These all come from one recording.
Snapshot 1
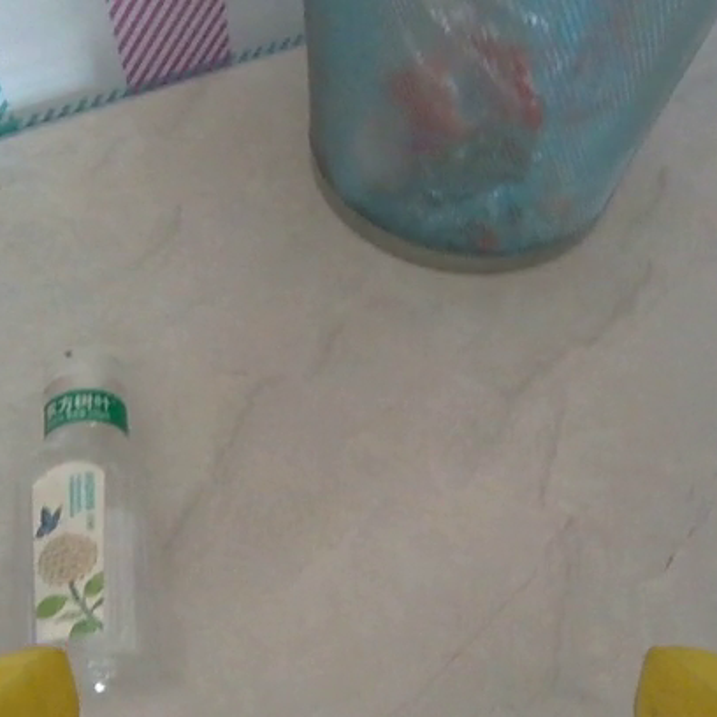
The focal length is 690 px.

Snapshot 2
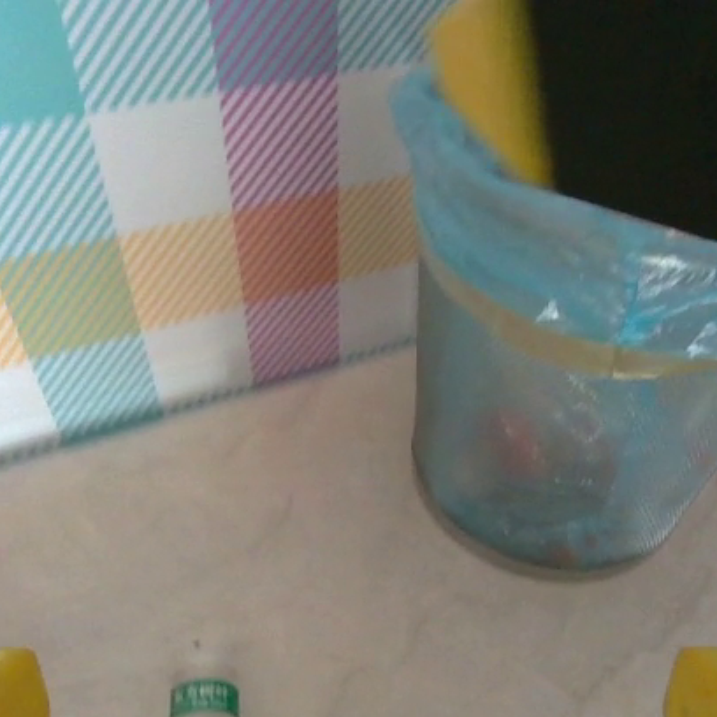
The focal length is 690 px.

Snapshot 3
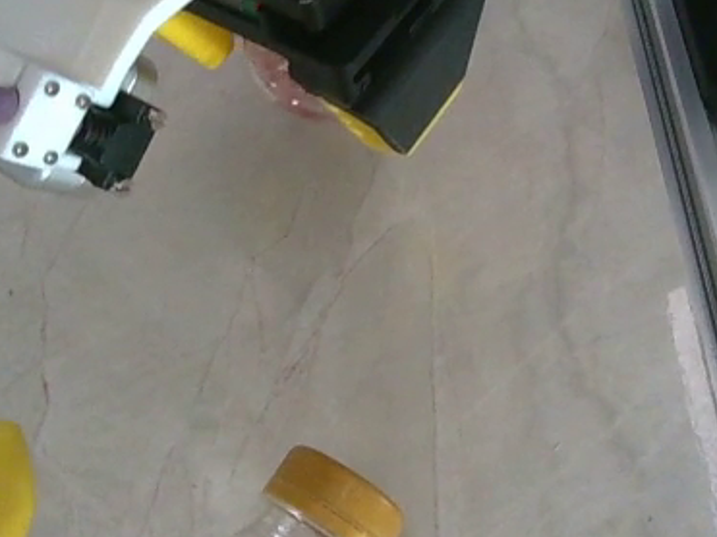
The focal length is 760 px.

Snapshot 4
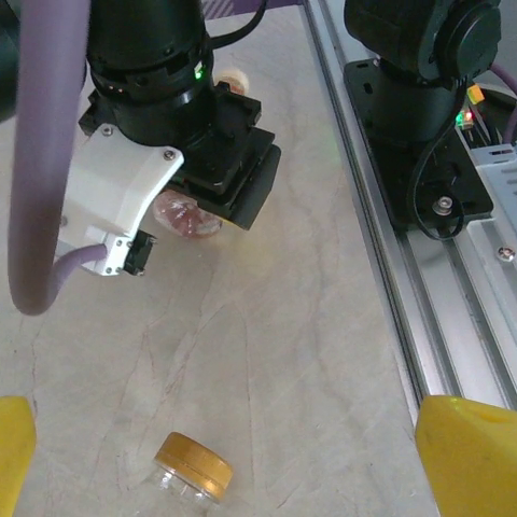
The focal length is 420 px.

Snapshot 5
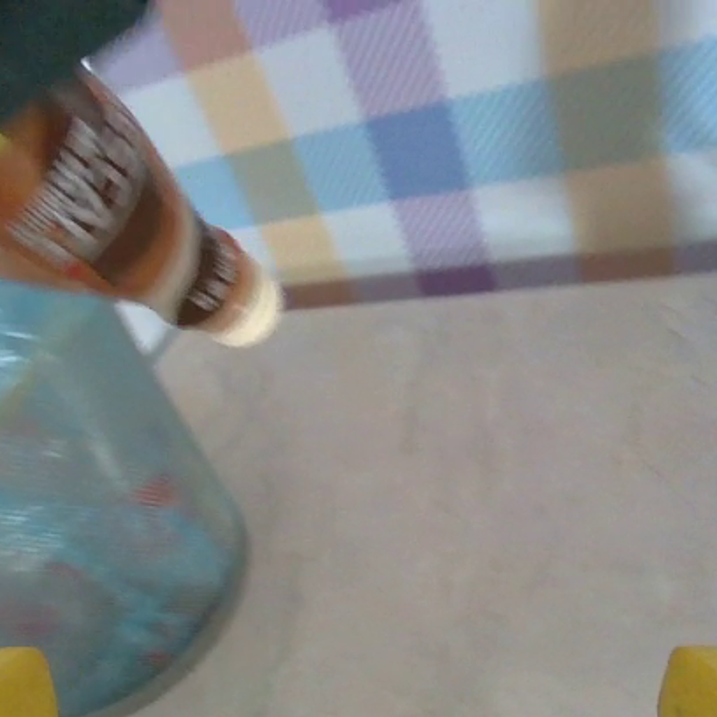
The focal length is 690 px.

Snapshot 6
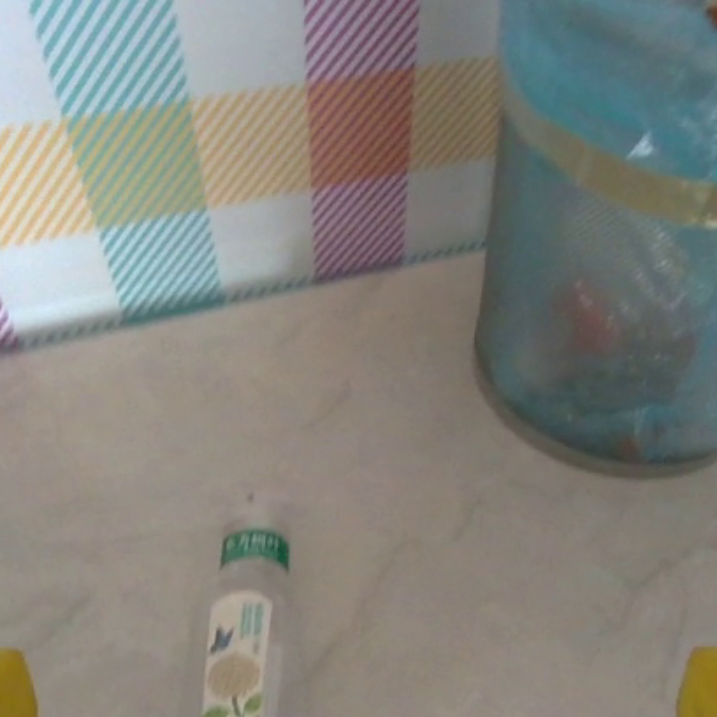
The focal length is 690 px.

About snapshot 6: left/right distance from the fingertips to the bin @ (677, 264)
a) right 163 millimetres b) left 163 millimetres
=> a)
